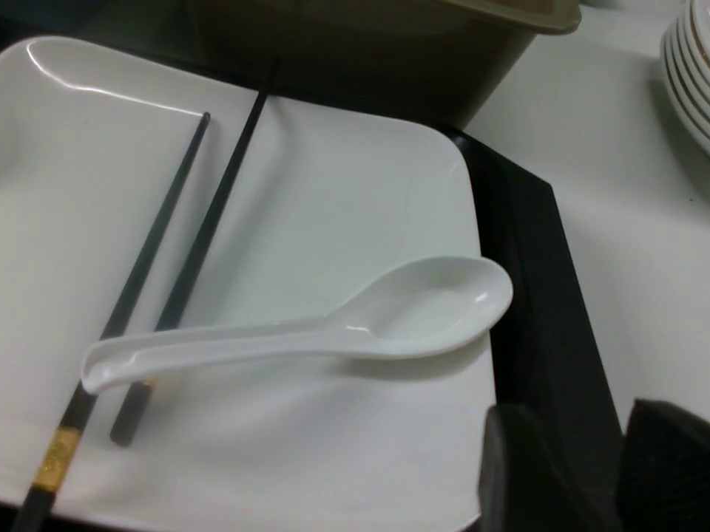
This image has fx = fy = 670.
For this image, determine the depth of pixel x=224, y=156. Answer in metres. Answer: 0.328 metres
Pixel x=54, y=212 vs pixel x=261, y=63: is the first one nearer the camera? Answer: yes
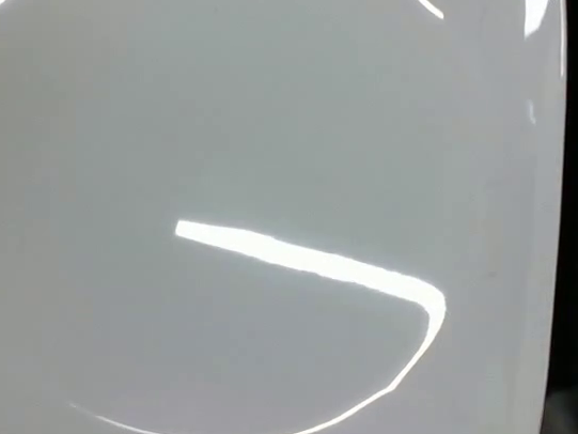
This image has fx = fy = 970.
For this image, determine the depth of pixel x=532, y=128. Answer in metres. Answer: 0.370 metres
